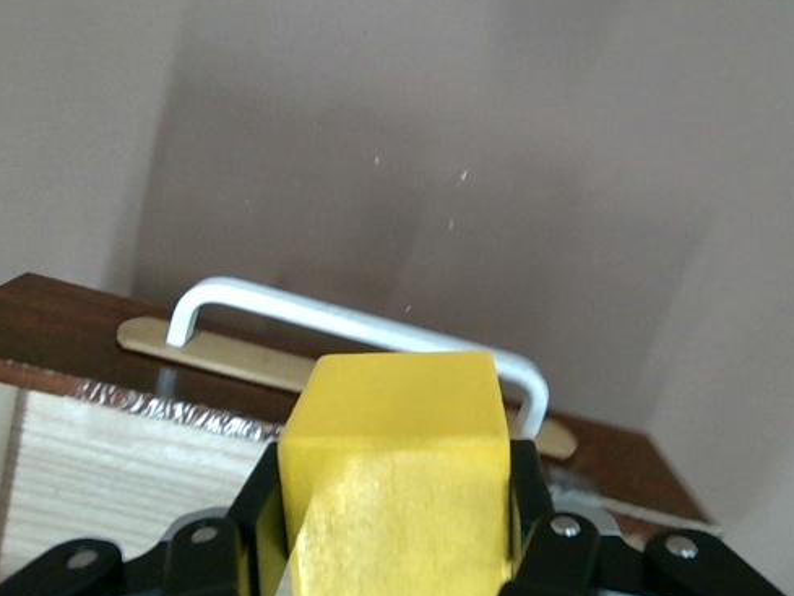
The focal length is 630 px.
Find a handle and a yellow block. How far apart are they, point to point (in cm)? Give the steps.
Handle: pixel (328, 319), depth: about 26.4 cm
Yellow block: pixel (393, 442), depth: about 13.2 cm
Gap across the image: about 3.9 cm
Depth gap = 26.4 - 13.2 = 13.2 cm
Straight-line distance = sqrt(gap across the image^2 + depth gap^2) = sqrt(3.9^2 + 13.2^2) = 13.8 cm
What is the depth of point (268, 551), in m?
0.128
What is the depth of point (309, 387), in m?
0.157
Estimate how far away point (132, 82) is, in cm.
37.0
